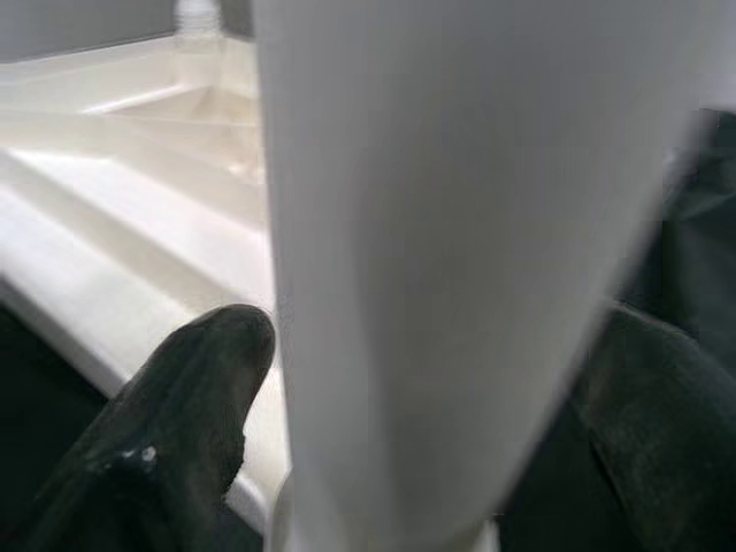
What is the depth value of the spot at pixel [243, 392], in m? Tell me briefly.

The spot at pixel [243, 392] sits 0.070 meters from the camera.

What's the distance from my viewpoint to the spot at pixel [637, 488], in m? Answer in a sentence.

From where the picture was taken, the spot at pixel [637, 488] is about 0.064 meters away.

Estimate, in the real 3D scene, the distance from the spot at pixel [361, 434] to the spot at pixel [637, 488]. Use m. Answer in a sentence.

The distance of the spot at pixel [361, 434] from the spot at pixel [637, 488] is about 0.039 meters.

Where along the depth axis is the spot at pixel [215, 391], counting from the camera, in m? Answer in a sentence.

The photo places the spot at pixel [215, 391] at a depth of 0.067 meters.

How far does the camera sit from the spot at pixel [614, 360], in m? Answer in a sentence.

The photo places the spot at pixel [614, 360] at a depth of 0.070 meters.

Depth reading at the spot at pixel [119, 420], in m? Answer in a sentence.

From where the picture was taken, the spot at pixel [119, 420] is about 0.060 meters away.

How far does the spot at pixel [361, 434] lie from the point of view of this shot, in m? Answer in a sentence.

The depth at the spot at pixel [361, 434] is 0.070 meters.

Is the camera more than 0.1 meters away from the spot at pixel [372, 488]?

nope

